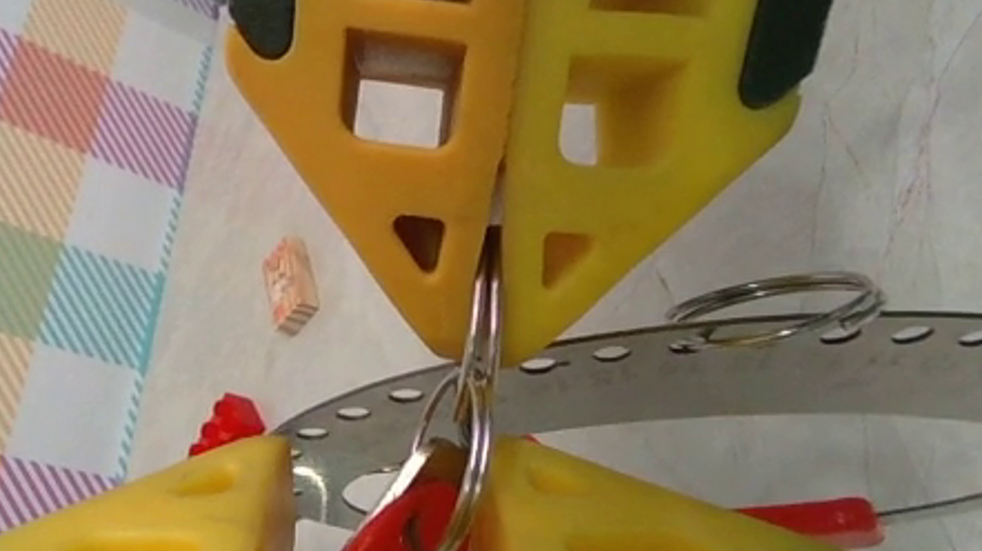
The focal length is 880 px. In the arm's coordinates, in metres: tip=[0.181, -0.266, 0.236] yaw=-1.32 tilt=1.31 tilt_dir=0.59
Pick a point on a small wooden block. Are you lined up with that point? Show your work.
Small wooden block: at (292, 296)
Where the gripper would land, going straight down: below the picture
Error right in the picture: about -0.318 m
Error up in the picture: about 0.243 m
Picture right, in the arm's axes = (cos(yaw), sin(yaw)) = (cos(-1.32), sin(-1.32)) = (0.248, -0.969)
Picture up, in the arm's axes = (-sin(yaw), cos(yaw)) = (0.969, 0.248)
Move = error right * picture right + error up * picture up = -0.318 * (0.248, -0.969) + 0.243 * (0.969, 0.248) = (0.157, 0.368) m
New position = tip + move = (0.181, -0.266) + (0.157, 0.368) = (0.338, 0.102) m
Distance to move = sqrt(0.157^2 + 0.368^2) = 0.400 m
Lined up (within 0.02 m)? 0.400 >= 0.02, so no
